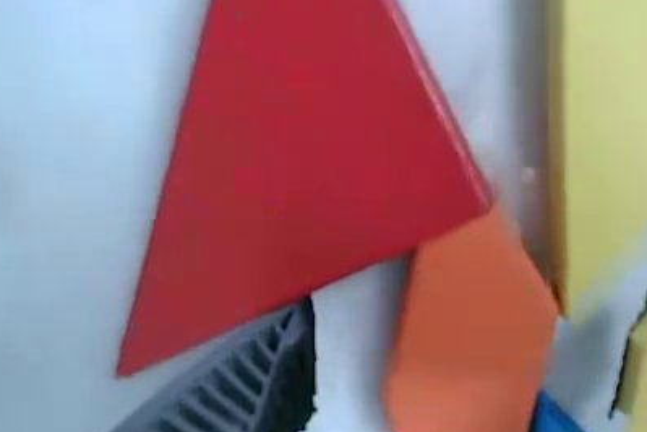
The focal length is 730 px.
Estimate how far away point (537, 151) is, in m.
0.117
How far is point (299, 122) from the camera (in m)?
0.110
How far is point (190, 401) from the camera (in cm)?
9.6
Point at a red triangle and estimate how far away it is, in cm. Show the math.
Location: (320, 161)
Endpoints: (192, 84), (469, 155)
Apparent size = √((469 − 192)² + (155 − 84)²) = 286 px
True size ≈ 4.3 cm
Distance from the camera = focal length × true size / apparent size = 730 × 4.3 / 286 = 11.0 cm
